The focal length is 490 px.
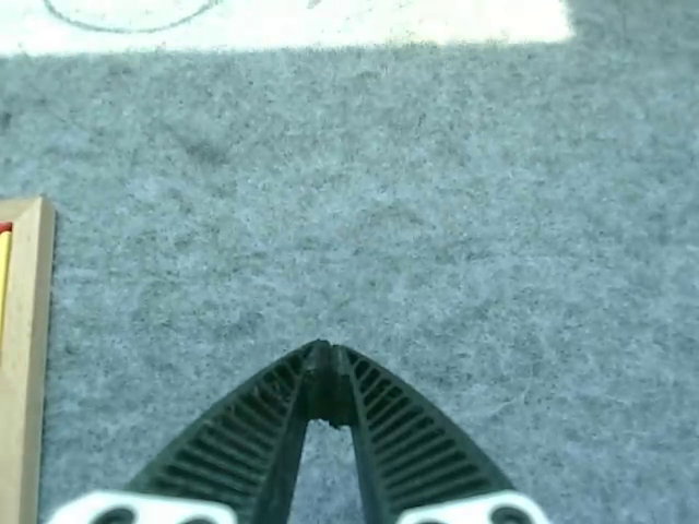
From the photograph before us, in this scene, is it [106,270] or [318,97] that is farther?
[318,97]

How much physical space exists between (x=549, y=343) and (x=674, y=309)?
0.045m

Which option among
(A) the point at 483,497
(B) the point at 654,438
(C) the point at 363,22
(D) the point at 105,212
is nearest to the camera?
(A) the point at 483,497

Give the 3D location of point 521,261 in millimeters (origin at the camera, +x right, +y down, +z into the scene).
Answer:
(56, 0, 171)

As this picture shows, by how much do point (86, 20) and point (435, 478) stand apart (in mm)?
229

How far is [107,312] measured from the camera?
0.541 ft

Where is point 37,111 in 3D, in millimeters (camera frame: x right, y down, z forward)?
(-127, -59, 193)

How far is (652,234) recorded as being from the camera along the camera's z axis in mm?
176

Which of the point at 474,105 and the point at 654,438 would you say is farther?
the point at 474,105

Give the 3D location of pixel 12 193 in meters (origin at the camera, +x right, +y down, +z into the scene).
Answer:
(-0.128, -0.025, 0.180)

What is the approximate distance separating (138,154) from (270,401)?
126 mm

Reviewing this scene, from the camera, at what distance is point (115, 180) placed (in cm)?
18.2

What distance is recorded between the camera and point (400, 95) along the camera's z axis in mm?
196

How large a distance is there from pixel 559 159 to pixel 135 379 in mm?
167

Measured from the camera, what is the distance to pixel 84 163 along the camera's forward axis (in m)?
0.185

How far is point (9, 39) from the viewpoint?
0.206m

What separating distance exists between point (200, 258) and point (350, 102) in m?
0.084

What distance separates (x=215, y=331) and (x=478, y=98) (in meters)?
0.133

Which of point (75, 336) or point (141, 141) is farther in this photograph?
point (141, 141)

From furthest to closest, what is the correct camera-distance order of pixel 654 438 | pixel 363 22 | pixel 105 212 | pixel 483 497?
1. pixel 363 22
2. pixel 105 212
3. pixel 654 438
4. pixel 483 497

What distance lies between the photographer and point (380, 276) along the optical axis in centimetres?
16.9

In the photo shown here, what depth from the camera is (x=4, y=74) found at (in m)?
0.199

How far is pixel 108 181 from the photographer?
18.2 centimetres
